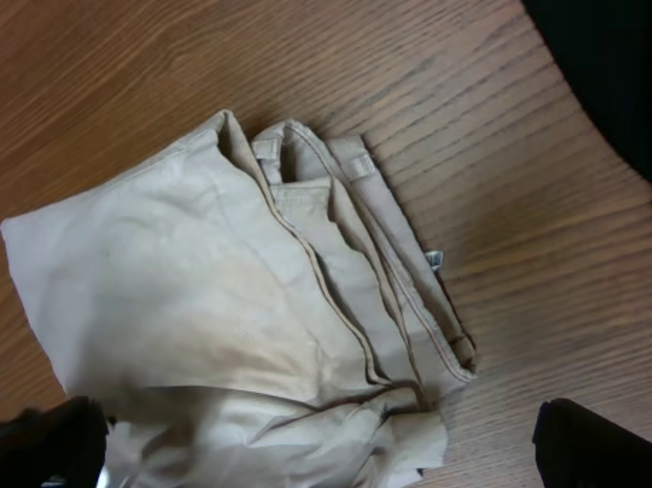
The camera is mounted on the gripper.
L/R offset to the cloth located at (233,380):
left: 6 cm
the cloth located at (233,380) distance along gripper axis:
17 cm
